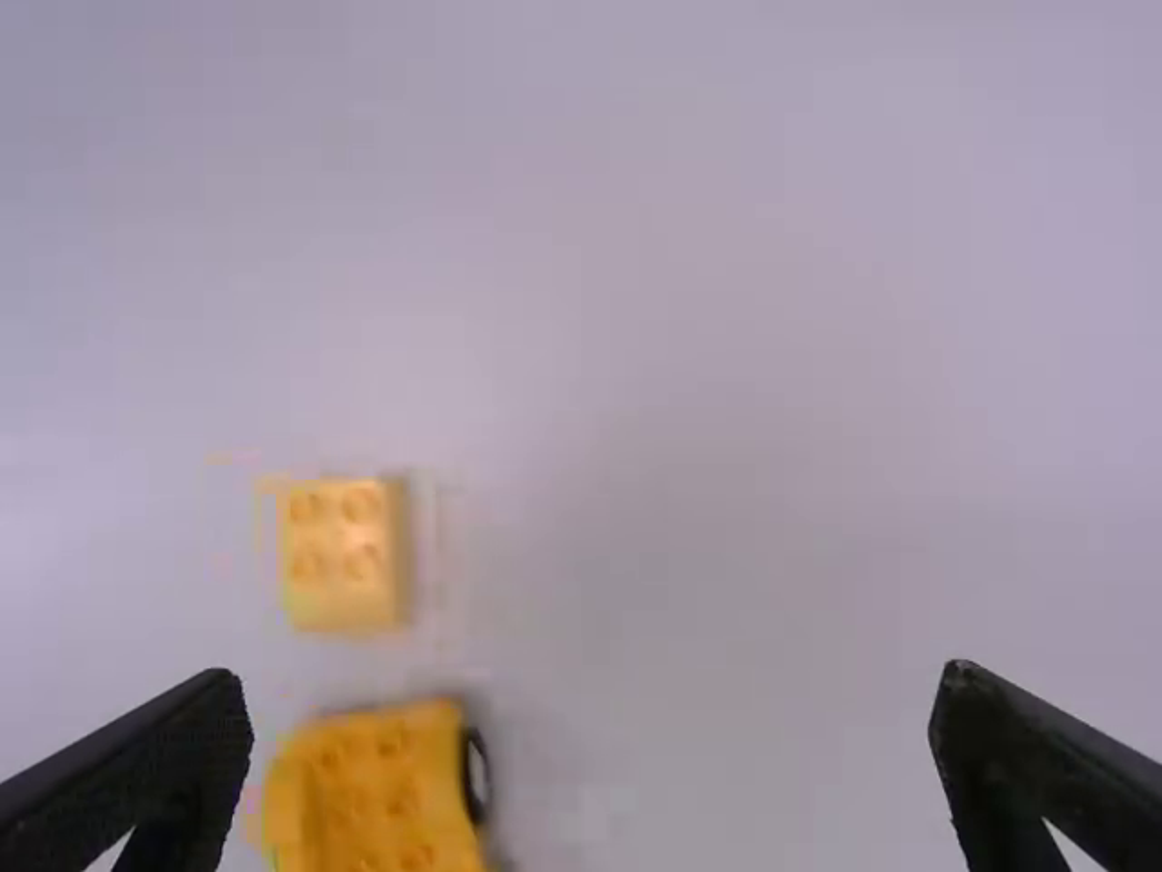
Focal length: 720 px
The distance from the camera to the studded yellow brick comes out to 183 mm.
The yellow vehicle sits 180 mm from the camera.
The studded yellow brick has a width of 36 mm.
